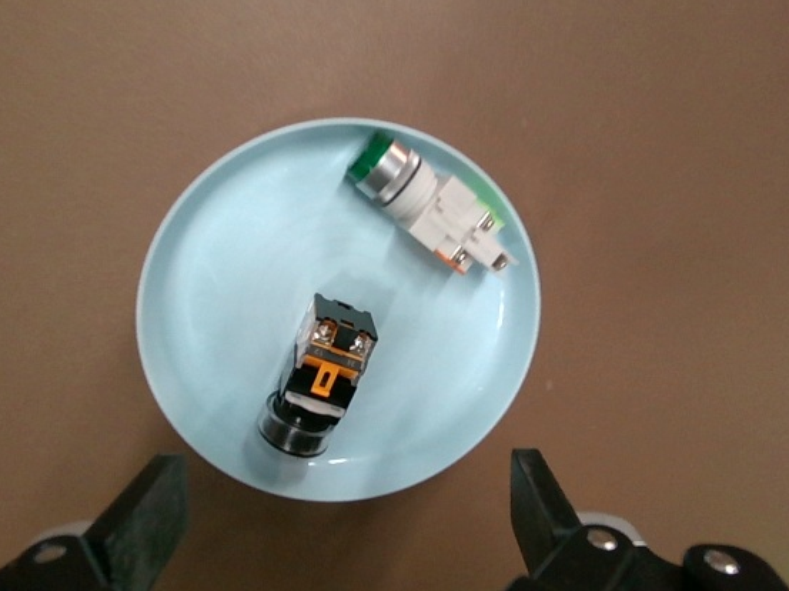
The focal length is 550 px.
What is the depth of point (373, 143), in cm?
23.3
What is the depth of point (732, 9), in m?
0.270
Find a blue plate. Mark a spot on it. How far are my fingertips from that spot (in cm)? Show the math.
Where the fingertips would meet: at (352, 463), depth: about 16.4 cm
Blue plate: at (270, 230), depth: about 25.4 cm
Forward = object depth - fingertip depth = 25.4 - 16.4 = 9.0 cm
Right of the fingertips: about -4.3 cm
Down from the fingertips: about -7.3 cm
Straight-line distance = sqrt(forward^2 + right^2 + down^2) = sqrt(9.0^2 + (-4.3)^2 + (-7.3)^2) = 12.4 cm
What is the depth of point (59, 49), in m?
0.226
